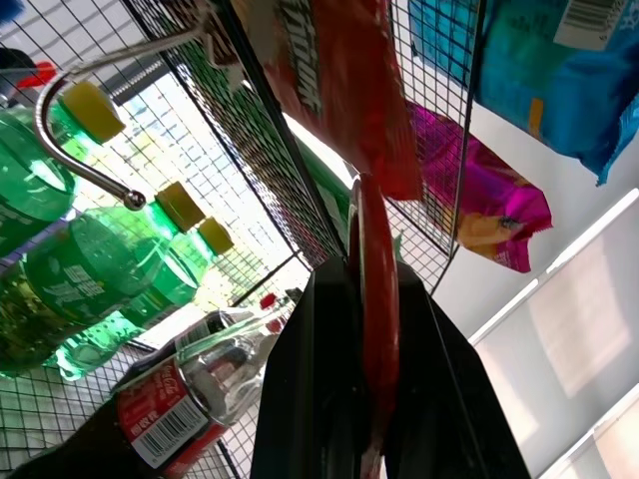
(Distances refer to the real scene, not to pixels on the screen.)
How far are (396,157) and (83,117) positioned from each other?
173 millimetres

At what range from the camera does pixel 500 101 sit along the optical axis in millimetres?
232

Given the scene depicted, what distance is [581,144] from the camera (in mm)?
209

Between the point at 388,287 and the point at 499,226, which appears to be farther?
the point at 499,226

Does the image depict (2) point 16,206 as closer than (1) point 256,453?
No

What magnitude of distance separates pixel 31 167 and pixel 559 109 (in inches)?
10.45

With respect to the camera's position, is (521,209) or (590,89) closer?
(590,89)

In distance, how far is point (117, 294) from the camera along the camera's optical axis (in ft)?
0.777

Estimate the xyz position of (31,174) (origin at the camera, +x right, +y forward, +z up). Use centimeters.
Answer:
(-13.6, 18.3, 3.2)

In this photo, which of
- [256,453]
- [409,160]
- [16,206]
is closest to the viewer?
[256,453]

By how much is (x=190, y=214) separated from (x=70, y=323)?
96 mm

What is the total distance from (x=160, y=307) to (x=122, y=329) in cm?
3.3

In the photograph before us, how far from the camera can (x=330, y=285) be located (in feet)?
0.238

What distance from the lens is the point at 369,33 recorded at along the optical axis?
7.7 cm

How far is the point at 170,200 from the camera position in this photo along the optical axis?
253 mm

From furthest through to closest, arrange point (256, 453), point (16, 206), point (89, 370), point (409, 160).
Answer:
point (89, 370) > point (16, 206) > point (409, 160) > point (256, 453)

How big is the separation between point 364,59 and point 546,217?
347mm

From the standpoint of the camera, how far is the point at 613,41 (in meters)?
0.169

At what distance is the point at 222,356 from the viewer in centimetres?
22.3

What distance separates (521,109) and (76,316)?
0.286 metres

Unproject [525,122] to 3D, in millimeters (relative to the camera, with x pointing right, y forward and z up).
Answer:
(120, 226, 70)

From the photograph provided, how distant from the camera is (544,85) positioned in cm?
20.1

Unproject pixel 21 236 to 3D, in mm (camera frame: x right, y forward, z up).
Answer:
(-145, 188, 3)
